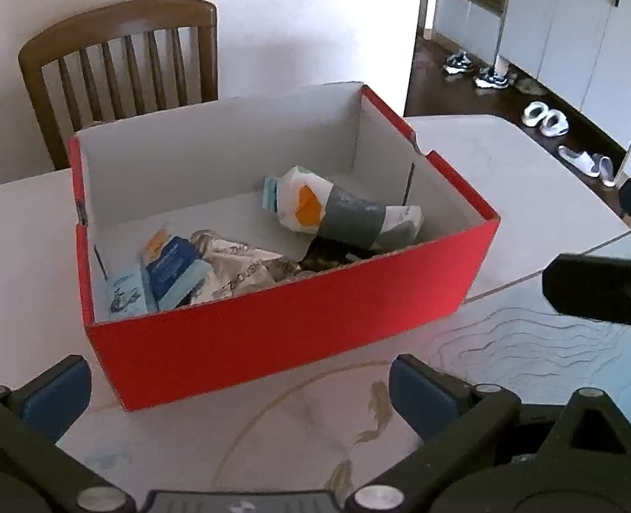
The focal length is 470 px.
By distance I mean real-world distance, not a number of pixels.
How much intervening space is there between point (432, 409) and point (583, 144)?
2.516 meters

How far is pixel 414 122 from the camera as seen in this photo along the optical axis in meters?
0.608

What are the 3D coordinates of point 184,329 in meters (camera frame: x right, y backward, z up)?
(-0.072, -0.254, -0.041)

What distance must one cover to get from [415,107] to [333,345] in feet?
7.129

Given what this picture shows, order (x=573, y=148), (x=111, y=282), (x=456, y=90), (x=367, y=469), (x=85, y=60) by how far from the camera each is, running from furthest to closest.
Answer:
(x=456, y=90)
(x=573, y=148)
(x=85, y=60)
(x=111, y=282)
(x=367, y=469)

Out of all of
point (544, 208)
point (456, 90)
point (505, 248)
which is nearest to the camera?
point (505, 248)

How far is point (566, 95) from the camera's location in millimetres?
2088

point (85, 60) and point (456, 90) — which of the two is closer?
point (85, 60)

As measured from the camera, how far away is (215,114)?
0.399 m

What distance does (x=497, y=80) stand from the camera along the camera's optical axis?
2445mm

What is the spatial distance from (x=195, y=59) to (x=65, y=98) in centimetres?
32.3

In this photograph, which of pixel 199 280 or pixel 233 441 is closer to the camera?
pixel 233 441

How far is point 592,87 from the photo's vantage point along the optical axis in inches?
75.23

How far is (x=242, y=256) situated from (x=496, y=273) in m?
0.247

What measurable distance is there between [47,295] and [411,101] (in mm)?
2266

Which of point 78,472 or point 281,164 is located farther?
point 281,164

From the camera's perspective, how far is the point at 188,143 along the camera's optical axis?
0.406 metres

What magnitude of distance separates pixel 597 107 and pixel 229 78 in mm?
1810

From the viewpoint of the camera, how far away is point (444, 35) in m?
2.807

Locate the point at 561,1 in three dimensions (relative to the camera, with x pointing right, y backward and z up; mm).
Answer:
(1281, -1871, 1230)

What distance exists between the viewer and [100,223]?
41.8cm

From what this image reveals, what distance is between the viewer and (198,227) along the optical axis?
1.428ft

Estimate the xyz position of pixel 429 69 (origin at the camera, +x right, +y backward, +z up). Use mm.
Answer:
(709, -2611, 1101)
